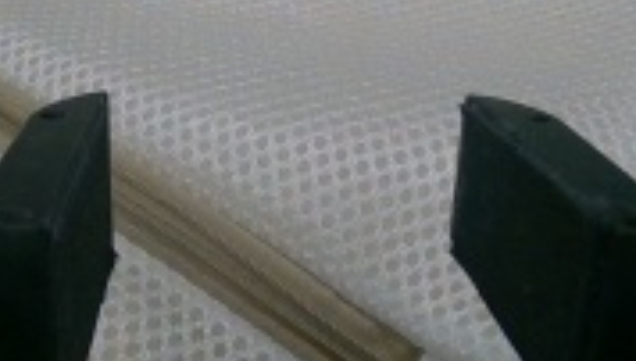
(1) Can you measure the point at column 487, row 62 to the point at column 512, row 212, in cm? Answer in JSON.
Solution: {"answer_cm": 11.6}
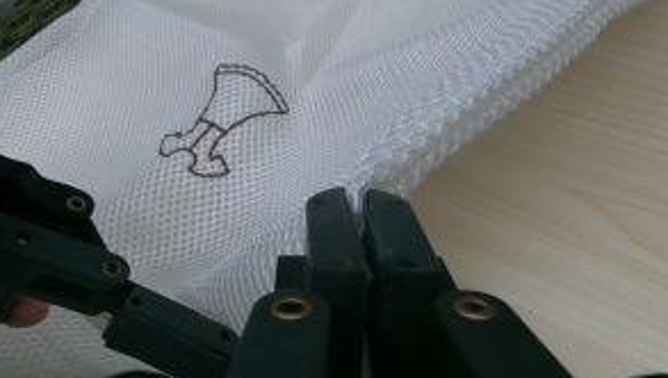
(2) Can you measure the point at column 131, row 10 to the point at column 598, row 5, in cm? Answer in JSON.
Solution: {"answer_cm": 28.9}
